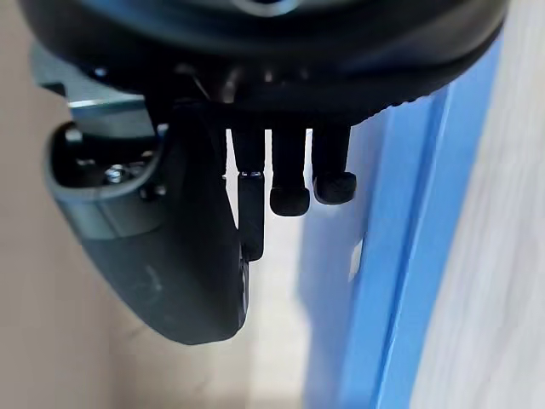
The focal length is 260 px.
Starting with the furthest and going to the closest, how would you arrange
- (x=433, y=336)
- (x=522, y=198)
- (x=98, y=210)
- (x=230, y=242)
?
(x=433, y=336) > (x=522, y=198) > (x=230, y=242) > (x=98, y=210)

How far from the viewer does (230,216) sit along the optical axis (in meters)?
0.07

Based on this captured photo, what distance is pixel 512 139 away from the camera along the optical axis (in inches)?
6.34

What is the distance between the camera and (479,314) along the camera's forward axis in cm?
17.5

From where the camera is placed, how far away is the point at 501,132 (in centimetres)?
16.8

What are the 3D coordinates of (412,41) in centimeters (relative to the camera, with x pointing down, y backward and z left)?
(-2.8, -4.4, -2.3)

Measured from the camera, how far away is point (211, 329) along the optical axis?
0.08m

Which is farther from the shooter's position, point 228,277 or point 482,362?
point 482,362

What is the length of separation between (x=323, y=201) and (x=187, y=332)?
85mm

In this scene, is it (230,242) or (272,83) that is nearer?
(272,83)

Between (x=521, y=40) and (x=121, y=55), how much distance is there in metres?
0.23

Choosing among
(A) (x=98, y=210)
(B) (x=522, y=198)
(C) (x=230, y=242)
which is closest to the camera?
(A) (x=98, y=210)

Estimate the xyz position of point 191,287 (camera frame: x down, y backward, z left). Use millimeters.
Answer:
(19, -61, 21)

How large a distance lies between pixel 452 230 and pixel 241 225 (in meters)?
0.17

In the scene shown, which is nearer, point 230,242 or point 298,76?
point 298,76

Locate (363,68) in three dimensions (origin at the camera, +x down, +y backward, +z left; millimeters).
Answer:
(-26, -49, -16)

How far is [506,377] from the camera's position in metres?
0.15

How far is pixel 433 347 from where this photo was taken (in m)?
0.21

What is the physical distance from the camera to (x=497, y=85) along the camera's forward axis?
6.76 inches

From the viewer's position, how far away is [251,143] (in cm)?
11.7

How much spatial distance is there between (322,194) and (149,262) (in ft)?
0.30

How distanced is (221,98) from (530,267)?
0.19 m
